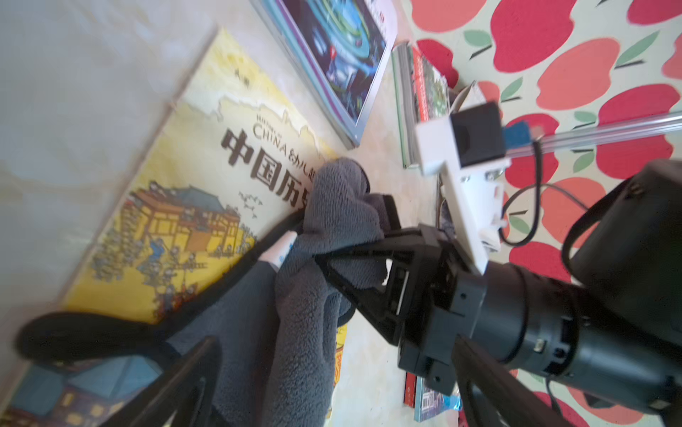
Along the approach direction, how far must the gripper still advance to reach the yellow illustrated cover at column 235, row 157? 0.090 metres.
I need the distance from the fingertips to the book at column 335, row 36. 0.261 metres.
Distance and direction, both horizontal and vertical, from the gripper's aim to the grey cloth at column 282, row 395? 0.028 metres to the left and 0.046 metres down.
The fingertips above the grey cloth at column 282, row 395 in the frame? Yes.
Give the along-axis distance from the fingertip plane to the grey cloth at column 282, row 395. 0.006 metres.
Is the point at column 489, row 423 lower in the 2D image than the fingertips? Yes.
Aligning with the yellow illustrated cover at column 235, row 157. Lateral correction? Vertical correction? 0.066 metres to the left and 0.046 metres up.
